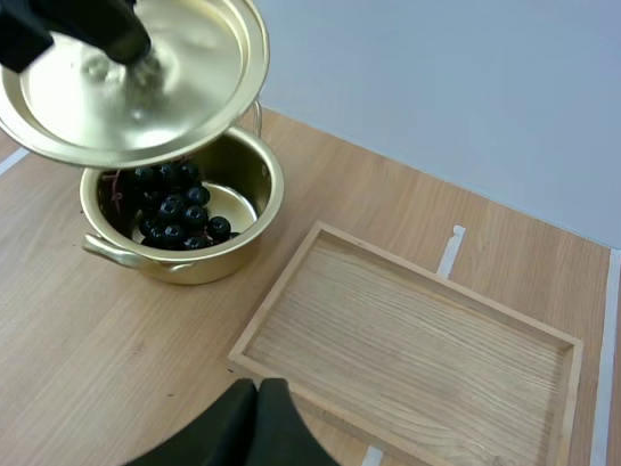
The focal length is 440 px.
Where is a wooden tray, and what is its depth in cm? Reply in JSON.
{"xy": [399, 330], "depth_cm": 38.2}
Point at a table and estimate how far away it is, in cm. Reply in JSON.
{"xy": [47, 330], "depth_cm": 35.9}
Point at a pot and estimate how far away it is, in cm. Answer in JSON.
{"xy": [188, 272], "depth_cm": 36.4}
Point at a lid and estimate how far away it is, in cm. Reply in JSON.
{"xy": [199, 80], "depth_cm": 26.4}
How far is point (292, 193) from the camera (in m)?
0.468
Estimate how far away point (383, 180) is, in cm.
49.1
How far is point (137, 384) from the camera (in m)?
0.344
